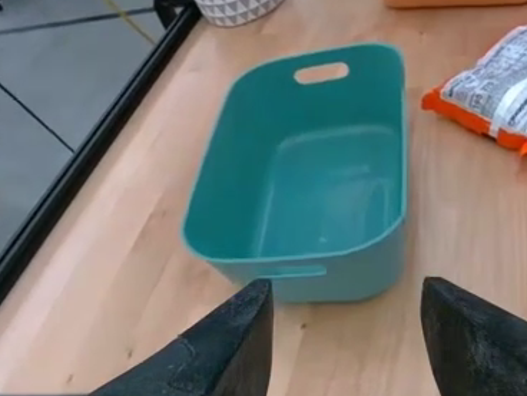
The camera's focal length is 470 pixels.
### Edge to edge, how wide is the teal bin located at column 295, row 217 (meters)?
0.165 meters

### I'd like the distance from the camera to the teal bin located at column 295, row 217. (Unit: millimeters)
388 millimeters

